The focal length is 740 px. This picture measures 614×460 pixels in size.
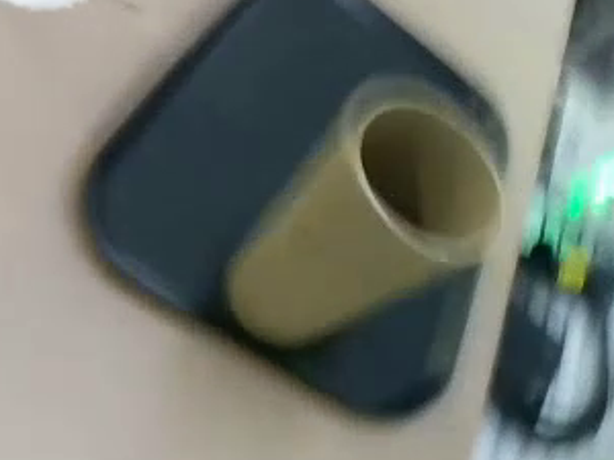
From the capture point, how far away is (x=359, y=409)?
1.369 ft

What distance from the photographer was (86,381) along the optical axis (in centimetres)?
36.0

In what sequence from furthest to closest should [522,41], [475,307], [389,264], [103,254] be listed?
1. [522,41]
2. [475,307]
3. [103,254]
4. [389,264]

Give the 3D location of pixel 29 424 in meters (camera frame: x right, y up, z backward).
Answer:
(-0.138, -0.092, -0.338)

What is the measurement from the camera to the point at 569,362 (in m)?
0.715

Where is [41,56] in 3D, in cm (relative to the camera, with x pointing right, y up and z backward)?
(-16.1, 10.4, -42.0)

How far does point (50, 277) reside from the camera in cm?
37.3

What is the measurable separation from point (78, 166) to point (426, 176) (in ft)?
0.636

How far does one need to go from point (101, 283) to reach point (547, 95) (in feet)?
1.495

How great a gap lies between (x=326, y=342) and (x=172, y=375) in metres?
0.094

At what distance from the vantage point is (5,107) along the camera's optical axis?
0.396 m

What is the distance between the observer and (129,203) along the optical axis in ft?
1.327

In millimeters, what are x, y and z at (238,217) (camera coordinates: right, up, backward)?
(-41, 7, -436)

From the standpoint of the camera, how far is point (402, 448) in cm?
42.3

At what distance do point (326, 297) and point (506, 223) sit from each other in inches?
9.35

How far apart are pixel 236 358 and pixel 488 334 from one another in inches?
7.22

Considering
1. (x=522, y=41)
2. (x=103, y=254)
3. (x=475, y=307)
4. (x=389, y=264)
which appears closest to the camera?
(x=389, y=264)

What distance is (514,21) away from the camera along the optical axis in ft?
2.238

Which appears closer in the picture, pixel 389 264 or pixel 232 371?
pixel 389 264

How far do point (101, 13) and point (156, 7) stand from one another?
0.131 ft

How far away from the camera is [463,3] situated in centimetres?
65.0

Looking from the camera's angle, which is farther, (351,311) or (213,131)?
(213,131)
